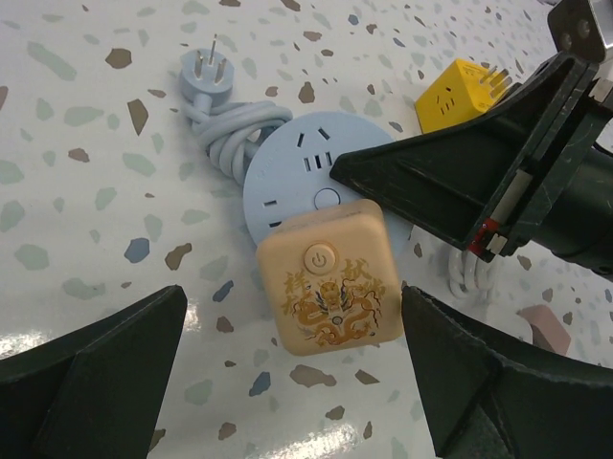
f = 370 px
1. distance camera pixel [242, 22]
30.8 cm
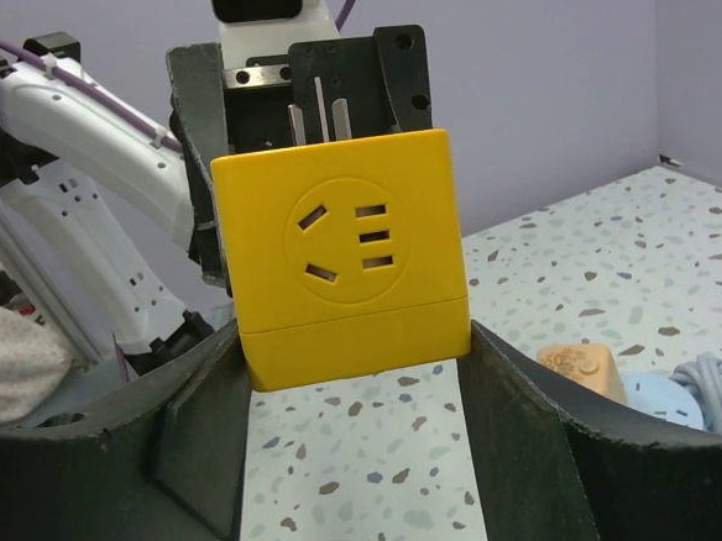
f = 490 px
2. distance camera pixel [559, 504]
7.2 cm
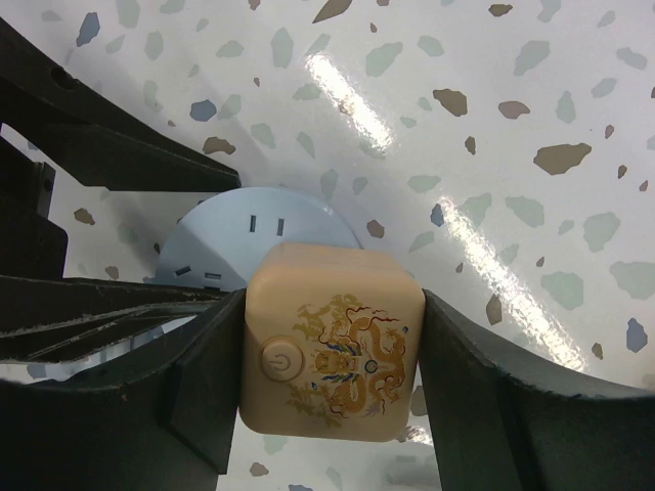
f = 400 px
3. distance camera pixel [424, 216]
20.4 cm
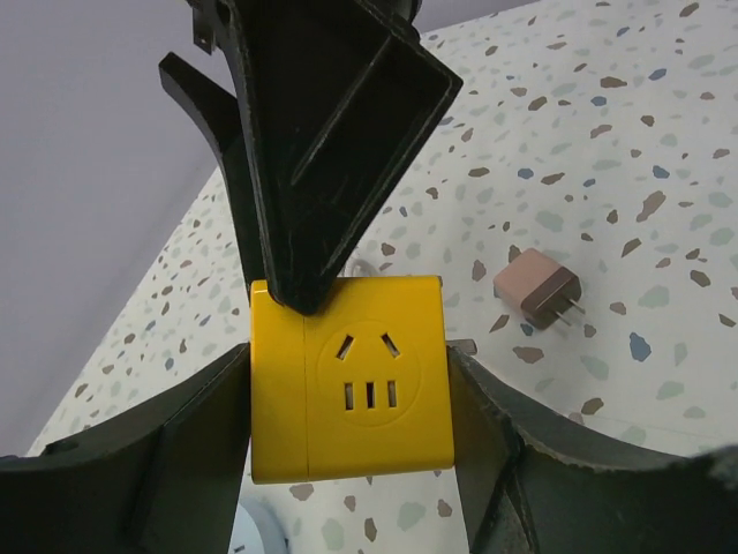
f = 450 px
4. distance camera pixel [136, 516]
6.9 cm
